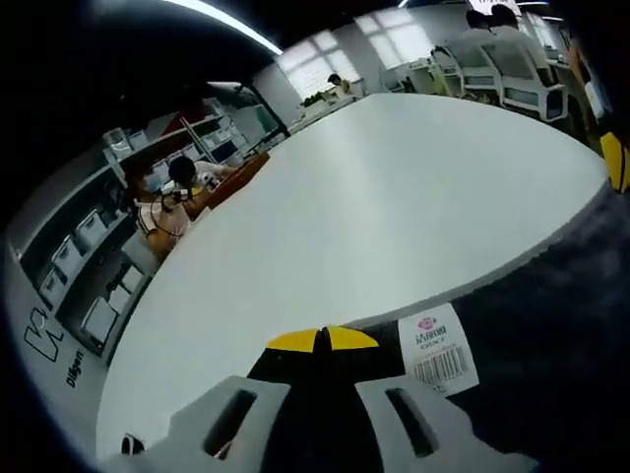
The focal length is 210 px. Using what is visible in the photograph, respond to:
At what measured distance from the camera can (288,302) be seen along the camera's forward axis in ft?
0.526

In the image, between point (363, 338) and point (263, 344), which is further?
point (263, 344)

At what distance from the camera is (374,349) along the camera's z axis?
0.272 ft

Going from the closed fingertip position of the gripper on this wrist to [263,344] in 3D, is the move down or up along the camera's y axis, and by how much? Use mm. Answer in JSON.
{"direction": "down", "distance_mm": 30}

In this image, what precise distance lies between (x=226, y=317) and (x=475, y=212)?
241 millimetres

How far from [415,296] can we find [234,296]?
0.183 meters

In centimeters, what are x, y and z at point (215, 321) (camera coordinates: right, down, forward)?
(-11.4, 9.2, 19.4)

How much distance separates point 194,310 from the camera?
0.239 meters

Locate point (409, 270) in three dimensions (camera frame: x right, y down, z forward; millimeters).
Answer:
(57, 21, 121)

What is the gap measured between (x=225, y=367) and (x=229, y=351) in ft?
0.052

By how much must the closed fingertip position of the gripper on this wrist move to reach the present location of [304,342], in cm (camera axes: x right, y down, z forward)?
(-0.5, 0.2, -3.0)

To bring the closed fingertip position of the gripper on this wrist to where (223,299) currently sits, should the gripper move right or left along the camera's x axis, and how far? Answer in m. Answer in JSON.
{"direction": "left", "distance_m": 0.109}

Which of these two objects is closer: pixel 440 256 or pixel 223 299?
pixel 440 256

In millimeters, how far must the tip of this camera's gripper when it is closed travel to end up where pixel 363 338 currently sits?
40

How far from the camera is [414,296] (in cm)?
10.6

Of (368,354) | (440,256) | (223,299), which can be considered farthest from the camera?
(223,299)

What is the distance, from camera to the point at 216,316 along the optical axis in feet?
0.653

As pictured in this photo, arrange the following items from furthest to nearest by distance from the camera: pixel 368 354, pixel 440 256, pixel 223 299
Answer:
pixel 223 299
pixel 440 256
pixel 368 354

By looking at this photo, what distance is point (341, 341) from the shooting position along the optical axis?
0.091 metres

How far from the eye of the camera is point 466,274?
95mm

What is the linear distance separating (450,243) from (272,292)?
15.0cm

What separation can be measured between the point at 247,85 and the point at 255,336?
6.124ft

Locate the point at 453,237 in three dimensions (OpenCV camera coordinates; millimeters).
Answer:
(88, 1, 117)

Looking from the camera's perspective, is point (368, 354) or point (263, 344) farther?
point (263, 344)

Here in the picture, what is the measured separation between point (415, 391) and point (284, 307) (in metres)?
0.124

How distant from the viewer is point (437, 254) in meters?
0.117

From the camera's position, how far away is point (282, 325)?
0.144 metres
